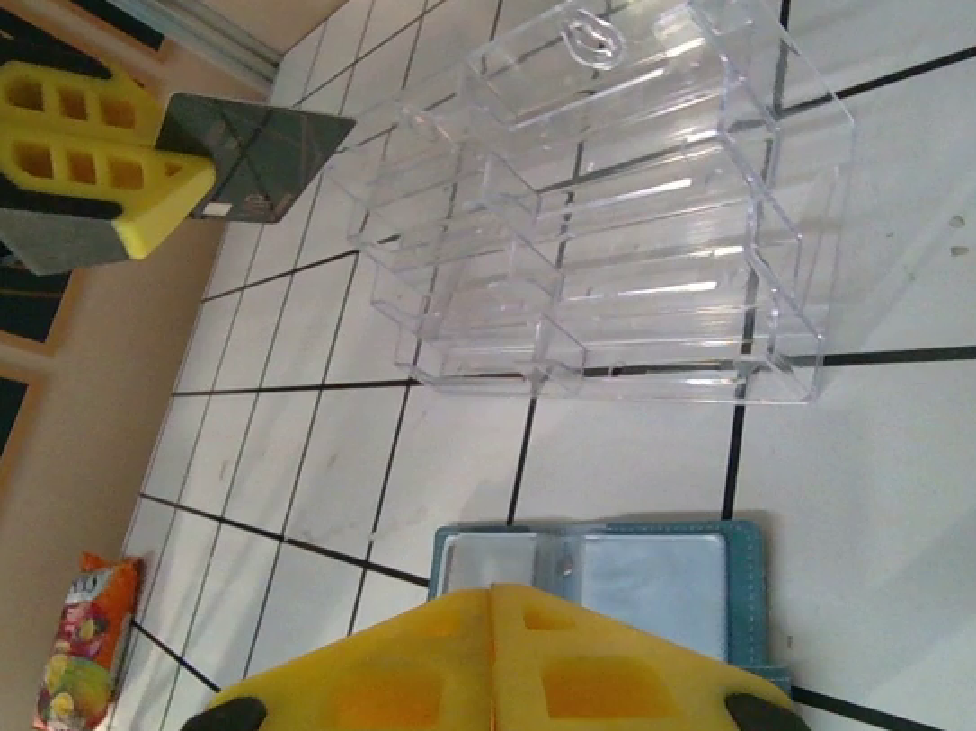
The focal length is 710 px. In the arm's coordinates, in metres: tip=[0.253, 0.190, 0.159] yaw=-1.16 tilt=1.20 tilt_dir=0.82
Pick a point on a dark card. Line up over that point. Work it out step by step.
Dark card: at (261, 157)
Going straight down, the gripper lands at: (910, 704)
Error right in the picture: about -0.092 m
Error up in the picture: about 0.159 m
Picture right, in the arm's axes = (cos(yaw), sin(yaw)) = (cos(-1.16), sin(-1.16)) = (0.399, -0.917)
Picture up, in the arm's axes = (-sin(yaw), cos(yaw)) = (0.917, 0.399)
Move = error right * picture right + error up * picture up = -0.092 * (0.399, -0.917) + 0.159 * (0.917, 0.399) = (0.109, 0.148) m
Target = tip + move = (0.253, 0.190) + (0.109, 0.148) = (0.362, 0.338) m
Length of the move = sqrt(0.109^2 + 0.148^2) = 0.184 m
Lined up before moving (within 0.02 m)? 0.184 >= 0.02, so no
